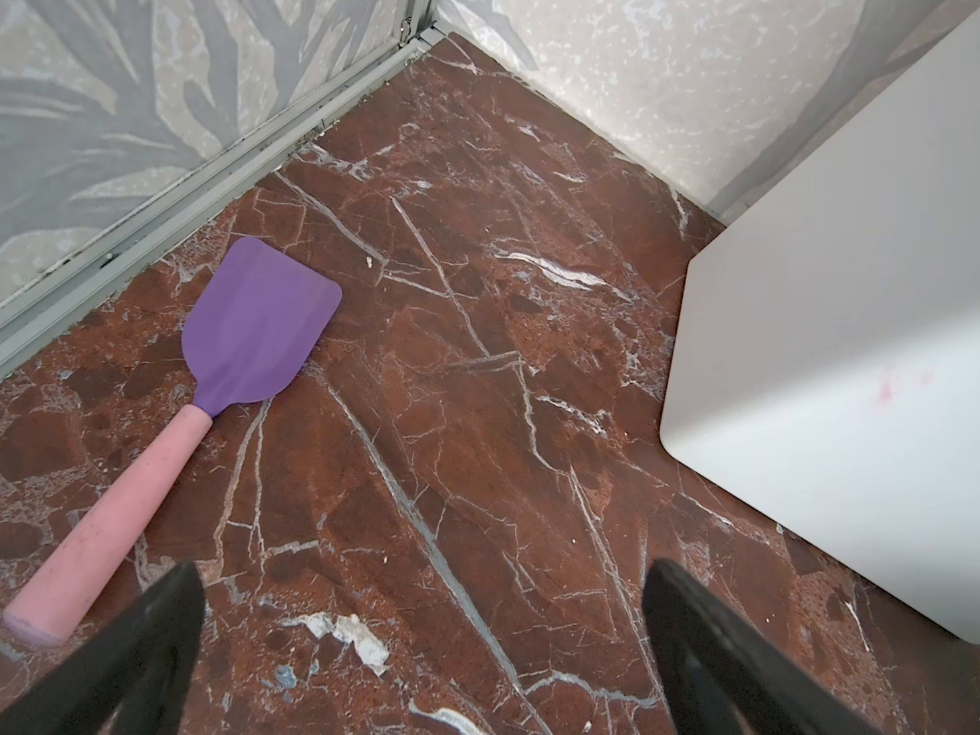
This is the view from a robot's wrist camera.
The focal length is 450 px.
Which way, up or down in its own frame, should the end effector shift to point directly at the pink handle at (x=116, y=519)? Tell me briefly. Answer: Shift down.
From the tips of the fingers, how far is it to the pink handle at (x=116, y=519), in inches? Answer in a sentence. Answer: The pink handle at (x=116, y=519) lies roughly 7 inches from the fingertips.
